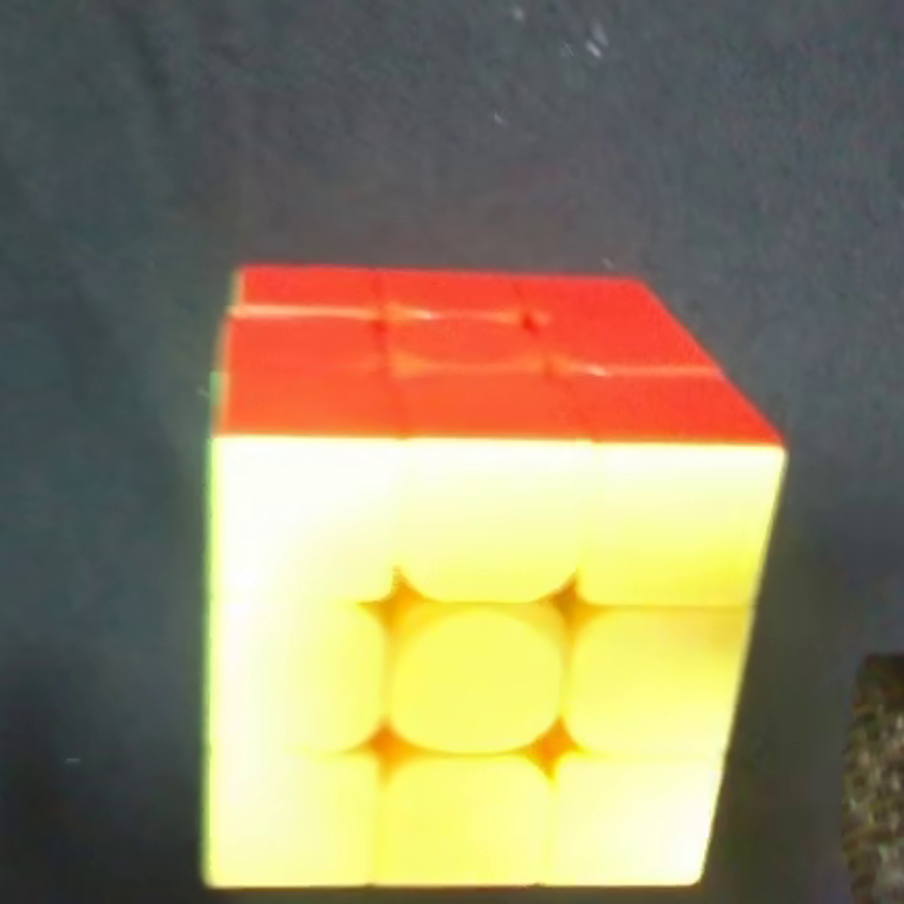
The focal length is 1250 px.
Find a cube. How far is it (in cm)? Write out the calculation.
Location: (491, 487)
Edges: (207, 574), (756, 586)
Size in pixels = sqrt((756 - 207)**2 + (586 - 574)**2) = 549 px
Physical size ~ 5.4 cm
Distance from the camera = focal length * physical size / size in pixels = 1250 * 5.4 / 549 = 12.3 cm
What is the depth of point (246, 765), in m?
0.131
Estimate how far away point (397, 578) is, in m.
0.123
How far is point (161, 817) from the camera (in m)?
0.204
